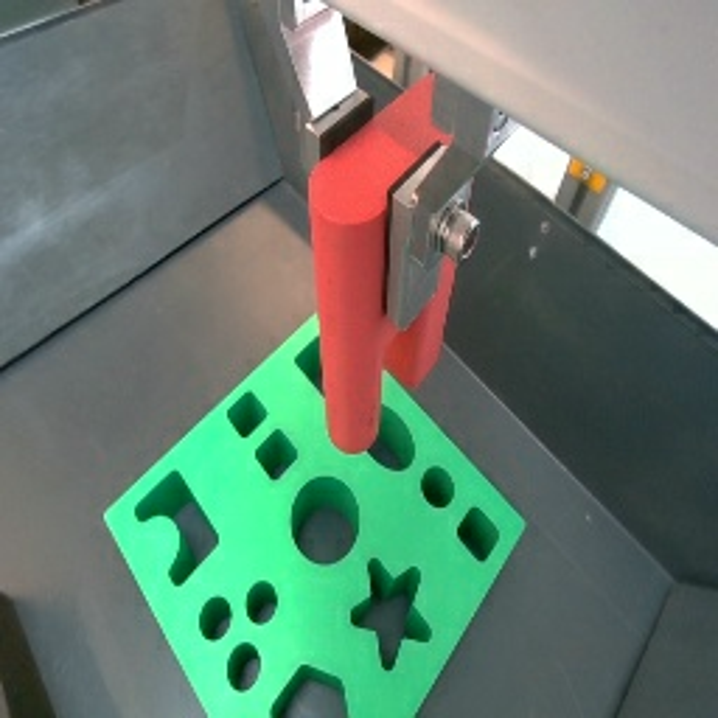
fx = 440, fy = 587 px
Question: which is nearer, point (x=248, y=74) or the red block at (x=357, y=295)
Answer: Looks like the red block at (x=357, y=295).

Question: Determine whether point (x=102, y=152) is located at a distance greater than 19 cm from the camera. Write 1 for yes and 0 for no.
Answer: 1

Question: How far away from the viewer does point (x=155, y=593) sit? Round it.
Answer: 30 cm from the camera.

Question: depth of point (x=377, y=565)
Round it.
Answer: It's roughly 33 cm from the lens.

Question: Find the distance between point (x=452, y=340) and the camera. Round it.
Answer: 47 cm, roughly.

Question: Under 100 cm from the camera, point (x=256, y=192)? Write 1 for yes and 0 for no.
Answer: 1

